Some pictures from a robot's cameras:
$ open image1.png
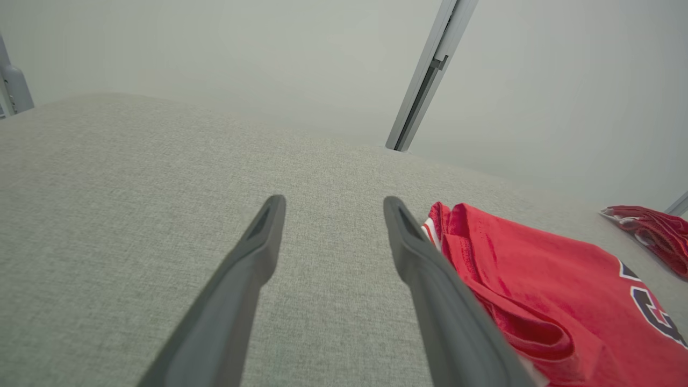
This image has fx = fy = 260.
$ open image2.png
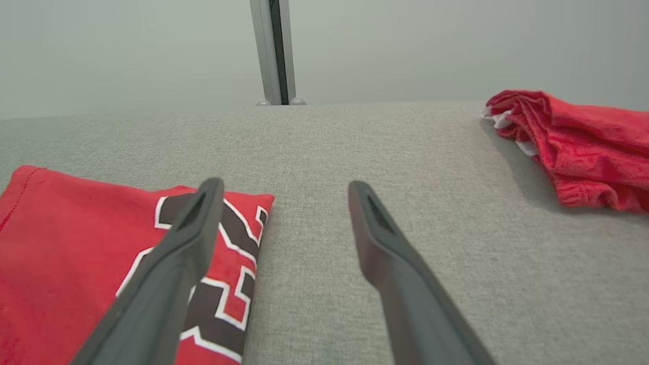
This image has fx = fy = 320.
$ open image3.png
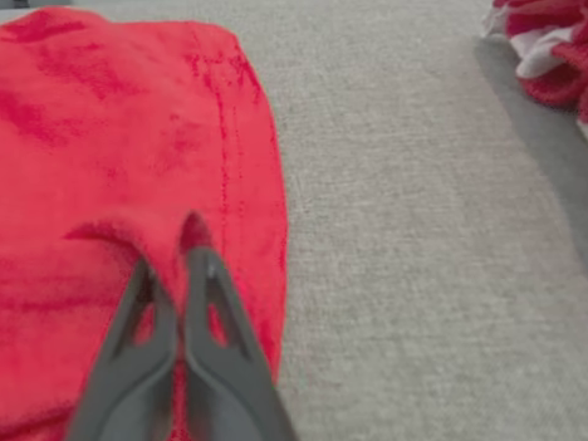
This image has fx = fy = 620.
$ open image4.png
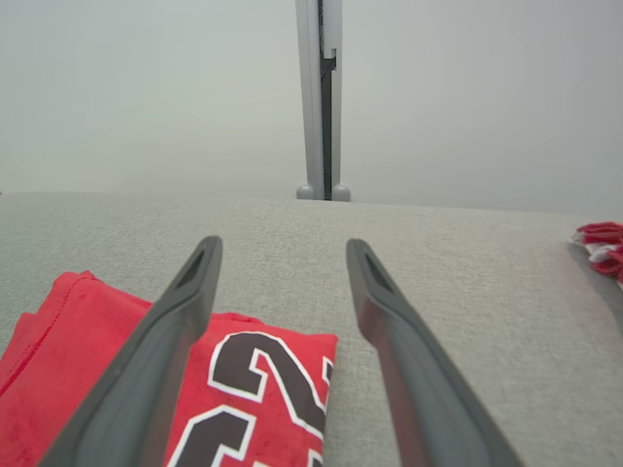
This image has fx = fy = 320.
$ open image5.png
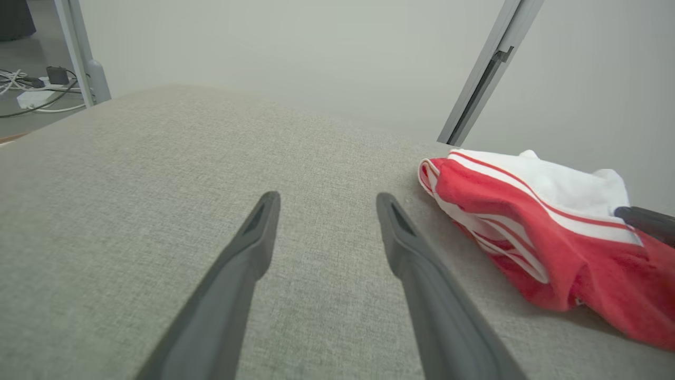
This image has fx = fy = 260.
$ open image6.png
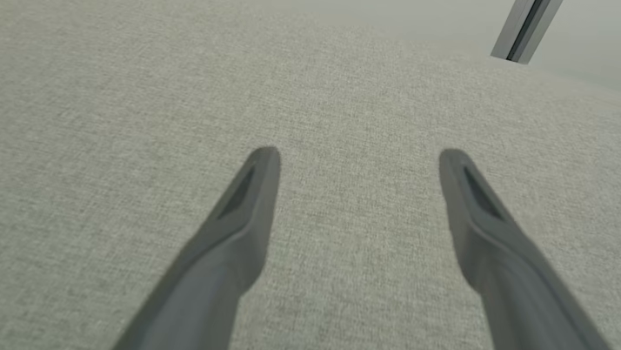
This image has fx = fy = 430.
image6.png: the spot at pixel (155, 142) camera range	8.8 inches
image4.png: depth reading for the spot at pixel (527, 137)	22.6 inches
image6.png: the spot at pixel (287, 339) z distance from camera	6.3 inches
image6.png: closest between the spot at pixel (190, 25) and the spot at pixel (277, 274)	the spot at pixel (277, 274)
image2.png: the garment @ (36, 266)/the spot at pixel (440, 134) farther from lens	the spot at pixel (440, 134)
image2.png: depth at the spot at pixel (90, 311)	5.5 inches
